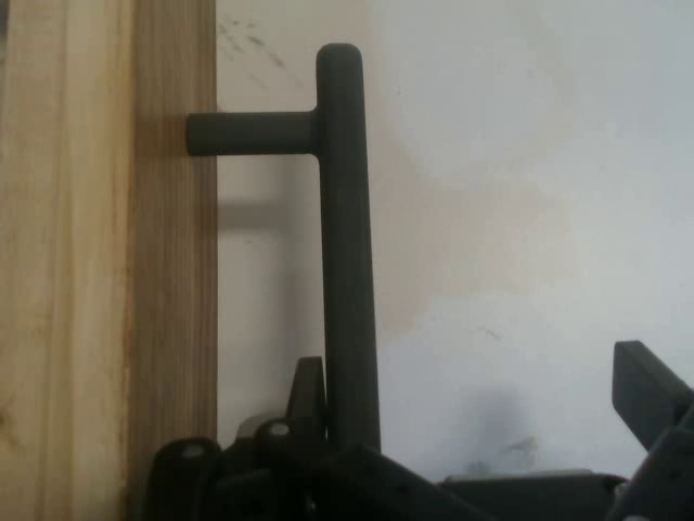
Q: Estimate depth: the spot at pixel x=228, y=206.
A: 26.7 centimetres.
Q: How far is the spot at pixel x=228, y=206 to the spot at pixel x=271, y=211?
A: 1.8 centimetres.
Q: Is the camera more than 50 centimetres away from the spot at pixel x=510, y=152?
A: No.
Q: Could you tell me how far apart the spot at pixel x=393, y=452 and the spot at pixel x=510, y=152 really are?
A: 13.0 centimetres.
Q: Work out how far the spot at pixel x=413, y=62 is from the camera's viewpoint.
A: 28.1 centimetres.
